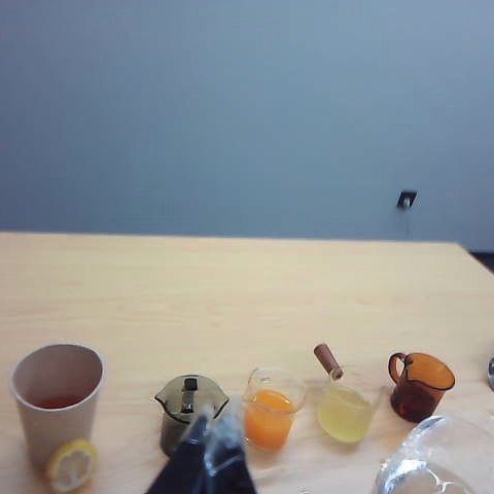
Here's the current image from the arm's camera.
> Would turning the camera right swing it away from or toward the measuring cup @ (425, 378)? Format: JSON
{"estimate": "toward"}
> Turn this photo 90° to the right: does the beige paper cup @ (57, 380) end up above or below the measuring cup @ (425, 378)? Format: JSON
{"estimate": "above"}
